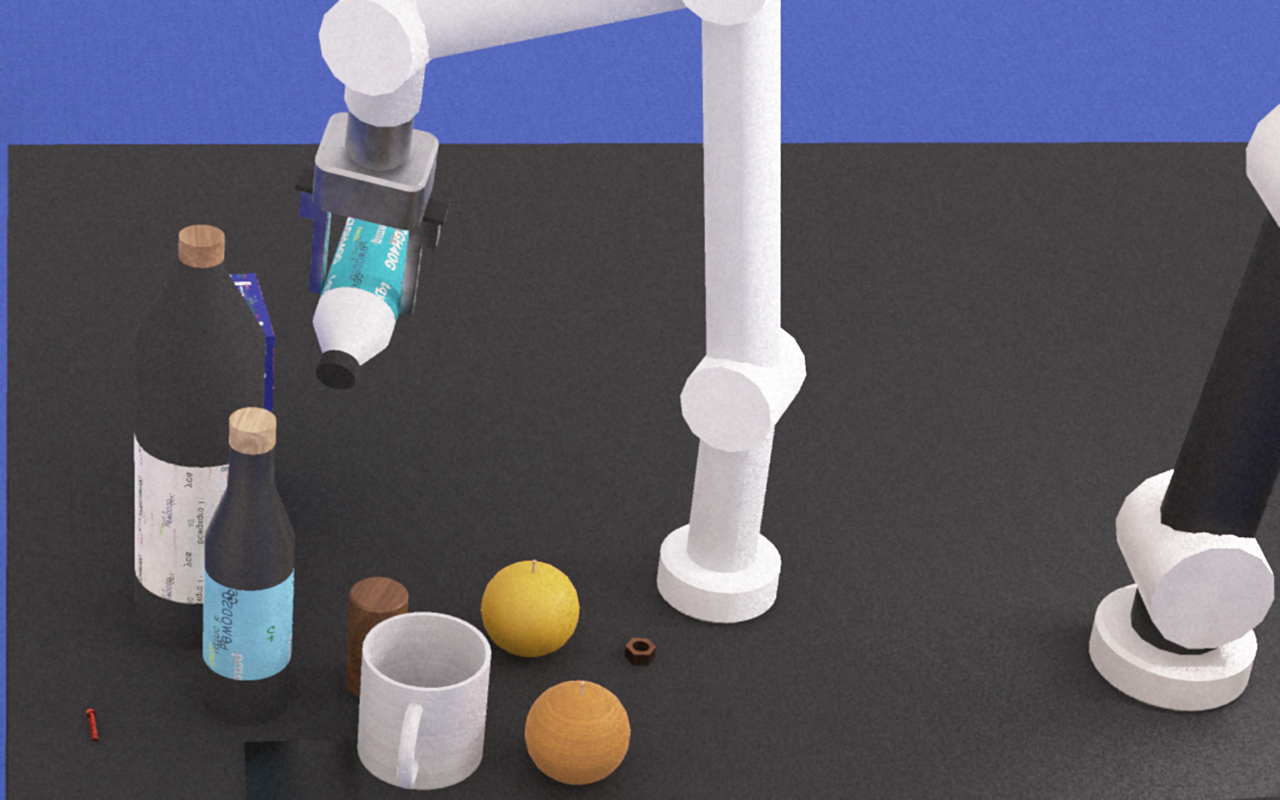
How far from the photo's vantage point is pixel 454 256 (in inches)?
98.09

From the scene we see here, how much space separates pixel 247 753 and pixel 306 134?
279.9 cm

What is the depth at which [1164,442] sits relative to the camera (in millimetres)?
2339

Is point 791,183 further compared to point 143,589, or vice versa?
point 791,183

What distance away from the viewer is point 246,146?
2.631 metres

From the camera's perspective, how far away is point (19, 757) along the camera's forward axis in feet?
6.118

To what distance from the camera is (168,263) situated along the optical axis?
2.434 metres

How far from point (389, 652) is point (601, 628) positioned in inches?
7.91

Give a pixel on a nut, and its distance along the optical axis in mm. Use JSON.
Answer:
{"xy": [640, 651], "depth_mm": 2026}

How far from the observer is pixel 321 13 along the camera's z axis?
498.6 cm

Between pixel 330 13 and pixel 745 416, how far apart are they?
16.03 inches

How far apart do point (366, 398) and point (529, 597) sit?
369 mm

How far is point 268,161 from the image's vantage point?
2.610 metres

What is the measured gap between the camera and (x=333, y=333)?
80.86 inches

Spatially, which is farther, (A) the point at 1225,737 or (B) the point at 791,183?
(B) the point at 791,183

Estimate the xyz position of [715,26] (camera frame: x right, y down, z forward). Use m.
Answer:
(0.050, -0.247, 1.848)

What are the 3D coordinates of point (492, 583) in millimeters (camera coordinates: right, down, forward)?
(-105, 131, 1992)

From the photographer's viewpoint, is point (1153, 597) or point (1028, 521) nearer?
point (1153, 597)

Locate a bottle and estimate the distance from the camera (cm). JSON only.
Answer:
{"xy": [248, 583], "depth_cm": 185.0}
